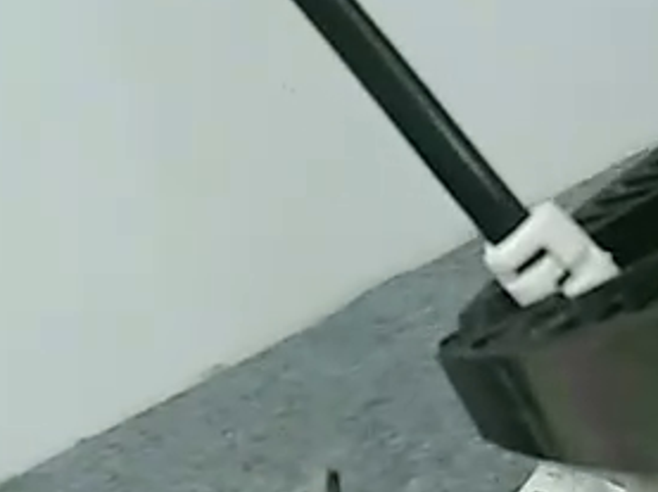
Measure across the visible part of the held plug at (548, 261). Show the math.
Real size ≈ 1.1 cm
Edge pixels: (509, 293), (585, 232)
Size in the image = √((585 − 509)² + (293 − 232)²) = 97 px
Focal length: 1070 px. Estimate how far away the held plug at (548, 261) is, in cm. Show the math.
Distance = focal length × real size / size in the image = 1070 × 1.1 / 97 = 12.1 cm
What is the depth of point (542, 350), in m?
0.104
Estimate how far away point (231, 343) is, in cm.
57.1
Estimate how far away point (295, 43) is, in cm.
54.2
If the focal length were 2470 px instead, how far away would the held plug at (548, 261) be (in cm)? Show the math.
Distance = focal length × real size / size in the image = 2470 × 1.1 / 97 = 28.0 cm
